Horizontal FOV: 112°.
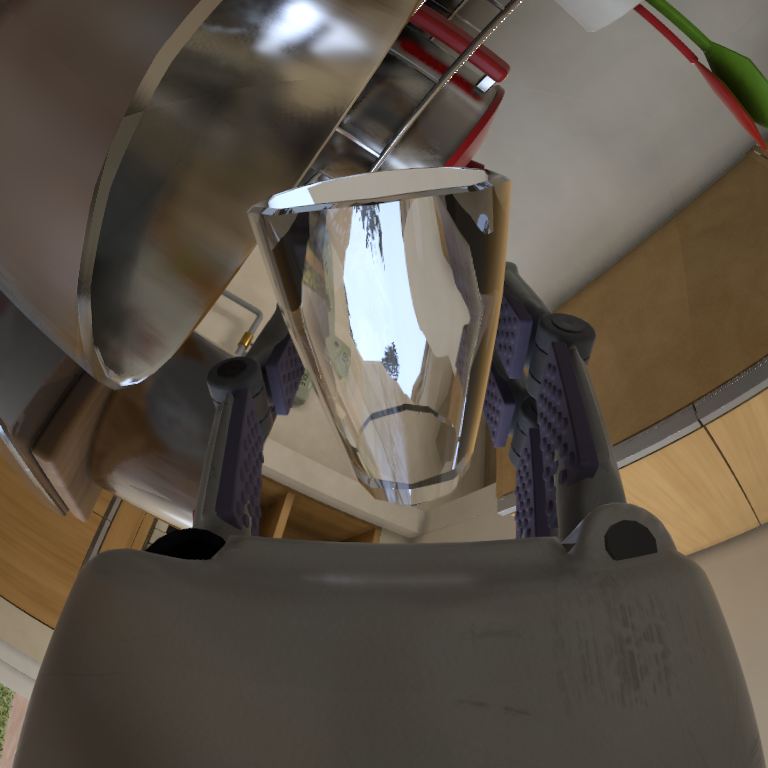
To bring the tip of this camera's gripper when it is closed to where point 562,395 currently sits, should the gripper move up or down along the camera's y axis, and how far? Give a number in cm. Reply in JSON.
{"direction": "down", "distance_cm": 1.8}

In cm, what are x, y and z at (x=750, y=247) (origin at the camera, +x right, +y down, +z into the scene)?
(51.4, -19.1, 35.5)

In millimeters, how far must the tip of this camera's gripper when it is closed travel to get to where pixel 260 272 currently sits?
2224

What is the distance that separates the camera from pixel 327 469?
1633 millimetres

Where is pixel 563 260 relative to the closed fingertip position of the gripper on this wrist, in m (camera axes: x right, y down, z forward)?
(0.330, -0.214, 0.524)

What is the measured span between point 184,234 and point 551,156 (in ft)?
1.977

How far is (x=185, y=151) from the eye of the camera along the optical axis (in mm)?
130

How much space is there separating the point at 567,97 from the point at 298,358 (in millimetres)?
615

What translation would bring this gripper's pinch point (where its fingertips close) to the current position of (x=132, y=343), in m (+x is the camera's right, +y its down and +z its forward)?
(-0.075, 0.004, -0.034)

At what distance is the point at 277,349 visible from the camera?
0.349 ft

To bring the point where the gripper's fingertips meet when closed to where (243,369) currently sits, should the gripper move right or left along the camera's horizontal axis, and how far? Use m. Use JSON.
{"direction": "left", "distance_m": 0.039}

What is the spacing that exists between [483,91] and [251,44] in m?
0.242

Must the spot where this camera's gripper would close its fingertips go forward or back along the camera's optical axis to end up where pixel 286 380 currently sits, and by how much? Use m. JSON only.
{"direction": "back", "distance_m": 0.023}

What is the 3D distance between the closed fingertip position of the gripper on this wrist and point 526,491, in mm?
67

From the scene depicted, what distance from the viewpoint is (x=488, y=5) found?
358 millimetres

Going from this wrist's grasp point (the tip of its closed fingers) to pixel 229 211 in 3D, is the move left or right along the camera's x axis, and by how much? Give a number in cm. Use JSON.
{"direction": "left", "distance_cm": 6.7}

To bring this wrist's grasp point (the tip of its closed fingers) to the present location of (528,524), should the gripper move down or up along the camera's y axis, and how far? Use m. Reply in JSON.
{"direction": "down", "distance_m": 0.047}

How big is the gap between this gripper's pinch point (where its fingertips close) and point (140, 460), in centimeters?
24.7

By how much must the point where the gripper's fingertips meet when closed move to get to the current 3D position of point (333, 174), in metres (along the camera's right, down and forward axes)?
(-0.051, -0.180, 0.200)

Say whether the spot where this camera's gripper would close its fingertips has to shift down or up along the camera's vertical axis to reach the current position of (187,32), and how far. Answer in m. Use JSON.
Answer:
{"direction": "up", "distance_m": 0.016}
